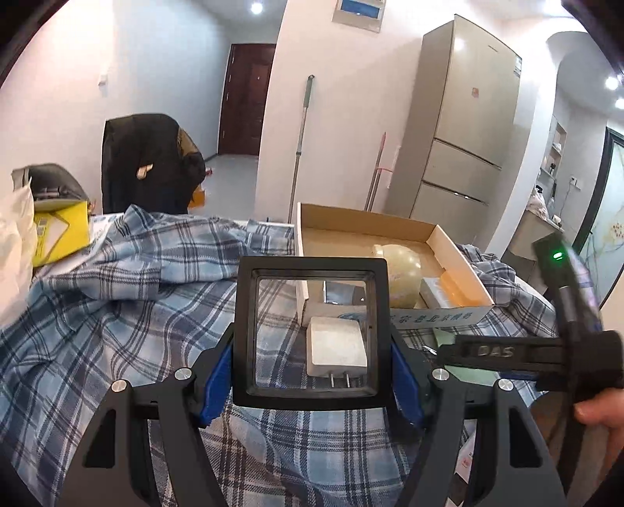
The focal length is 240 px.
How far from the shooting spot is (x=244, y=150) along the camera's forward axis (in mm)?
3706

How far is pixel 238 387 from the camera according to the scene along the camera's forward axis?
89 mm

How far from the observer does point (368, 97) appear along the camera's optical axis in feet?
4.077

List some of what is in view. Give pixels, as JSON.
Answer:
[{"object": "clear square case", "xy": [311, 332]}]

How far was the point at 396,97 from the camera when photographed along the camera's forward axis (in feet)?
4.029

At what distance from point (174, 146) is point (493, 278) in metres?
1.408

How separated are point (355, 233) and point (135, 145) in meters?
1.259

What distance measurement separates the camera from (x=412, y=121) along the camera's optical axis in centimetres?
123.3

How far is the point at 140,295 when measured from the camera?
173 mm

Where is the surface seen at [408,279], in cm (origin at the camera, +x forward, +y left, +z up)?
(19.9, -8.5, -1.4)

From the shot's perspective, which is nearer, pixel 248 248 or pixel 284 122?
pixel 248 248

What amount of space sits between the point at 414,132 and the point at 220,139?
11.559ft

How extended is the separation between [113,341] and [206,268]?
0.127 meters

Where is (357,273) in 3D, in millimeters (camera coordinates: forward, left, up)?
(108, -21, -4)

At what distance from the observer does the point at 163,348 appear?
6.39 inches

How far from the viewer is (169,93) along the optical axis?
5.702ft

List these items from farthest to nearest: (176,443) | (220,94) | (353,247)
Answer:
(220,94), (353,247), (176,443)

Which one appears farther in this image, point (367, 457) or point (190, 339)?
point (190, 339)
